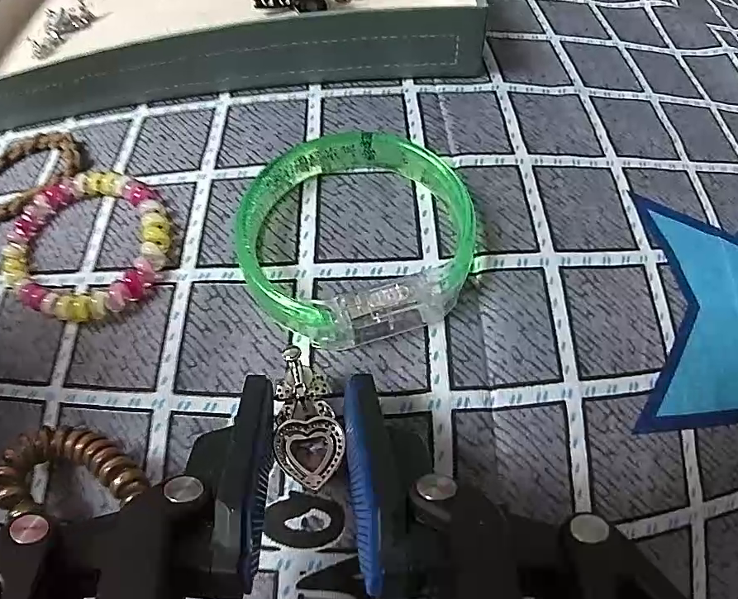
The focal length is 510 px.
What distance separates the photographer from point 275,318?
0.476ft

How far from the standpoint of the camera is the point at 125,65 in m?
0.180

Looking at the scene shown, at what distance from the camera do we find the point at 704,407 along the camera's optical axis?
0.440 ft

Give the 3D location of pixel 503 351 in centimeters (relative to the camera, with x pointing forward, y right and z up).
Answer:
(14.5, 4.0, -1.5)

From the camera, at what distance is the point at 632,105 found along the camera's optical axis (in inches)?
7.71

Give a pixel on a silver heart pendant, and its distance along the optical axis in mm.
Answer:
(311,445), 127 mm

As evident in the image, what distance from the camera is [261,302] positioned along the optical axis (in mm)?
143

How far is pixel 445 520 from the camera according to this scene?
0.071 meters

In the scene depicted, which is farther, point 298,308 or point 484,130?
point 484,130

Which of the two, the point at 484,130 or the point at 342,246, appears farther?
the point at 484,130

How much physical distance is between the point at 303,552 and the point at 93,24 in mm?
297

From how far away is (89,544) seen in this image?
6.2cm

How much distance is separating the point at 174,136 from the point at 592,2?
0.245 meters

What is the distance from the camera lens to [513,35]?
8.66 inches

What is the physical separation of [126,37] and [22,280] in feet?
0.510

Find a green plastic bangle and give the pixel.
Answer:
(356,230)

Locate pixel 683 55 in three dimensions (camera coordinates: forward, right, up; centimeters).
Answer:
(21.8, 18.0, 12.8)

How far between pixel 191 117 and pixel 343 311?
12.0 cm
